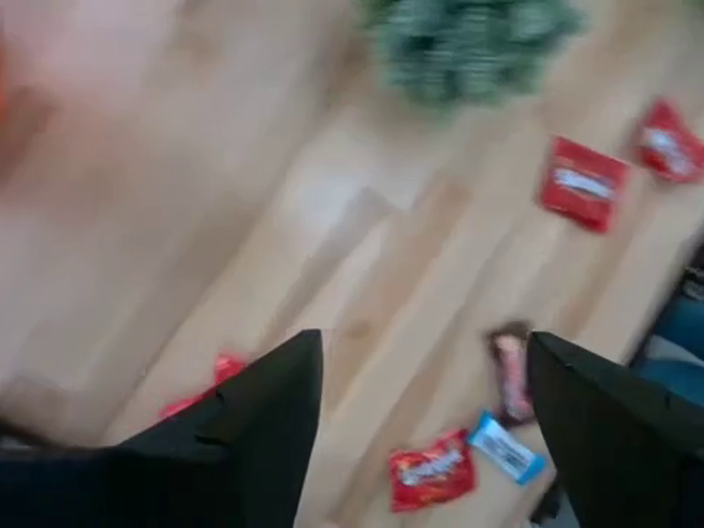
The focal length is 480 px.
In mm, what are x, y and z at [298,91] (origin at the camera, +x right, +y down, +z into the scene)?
(-39, -128, 358)

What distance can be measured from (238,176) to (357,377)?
0.185m

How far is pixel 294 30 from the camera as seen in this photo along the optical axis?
0.352 m

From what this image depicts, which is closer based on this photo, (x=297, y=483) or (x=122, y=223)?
(x=297, y=483)

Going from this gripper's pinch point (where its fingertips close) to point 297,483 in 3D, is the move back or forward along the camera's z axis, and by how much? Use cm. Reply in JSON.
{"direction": "back", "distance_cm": 2.2}

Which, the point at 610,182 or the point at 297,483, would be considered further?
the point at 610,182

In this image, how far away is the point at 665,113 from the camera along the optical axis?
0.427 meters

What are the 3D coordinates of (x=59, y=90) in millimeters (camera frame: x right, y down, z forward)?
(-192, -114, 325)

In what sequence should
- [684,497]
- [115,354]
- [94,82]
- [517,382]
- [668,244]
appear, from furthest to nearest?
[668,244] > [517,382] > [115,354] > [94,82] > [684,497]

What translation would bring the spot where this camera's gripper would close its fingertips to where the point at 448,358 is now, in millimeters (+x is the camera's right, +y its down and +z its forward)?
(67, 63, 303)

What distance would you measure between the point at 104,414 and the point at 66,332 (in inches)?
2.59

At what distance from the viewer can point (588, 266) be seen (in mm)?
433

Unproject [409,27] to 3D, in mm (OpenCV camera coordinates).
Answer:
(32, -131, 261)

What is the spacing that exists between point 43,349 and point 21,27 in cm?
21.2

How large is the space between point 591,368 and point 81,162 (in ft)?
1.142

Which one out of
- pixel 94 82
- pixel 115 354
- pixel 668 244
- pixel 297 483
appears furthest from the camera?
pixel 668 244

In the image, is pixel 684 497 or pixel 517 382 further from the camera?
pixel 517 382

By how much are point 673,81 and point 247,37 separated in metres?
0.391

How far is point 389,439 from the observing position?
1.337ft

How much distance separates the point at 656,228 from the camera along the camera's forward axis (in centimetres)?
44.6

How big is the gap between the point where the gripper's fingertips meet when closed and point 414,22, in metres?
0.216

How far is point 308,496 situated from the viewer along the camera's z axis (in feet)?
1.302

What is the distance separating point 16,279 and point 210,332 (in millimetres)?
130

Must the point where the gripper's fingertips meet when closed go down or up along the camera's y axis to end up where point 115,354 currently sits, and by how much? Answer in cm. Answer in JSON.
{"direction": "down", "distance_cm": 4.5}

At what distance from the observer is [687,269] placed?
1.468 ft

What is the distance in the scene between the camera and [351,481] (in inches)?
15.90

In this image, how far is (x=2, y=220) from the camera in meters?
0.326
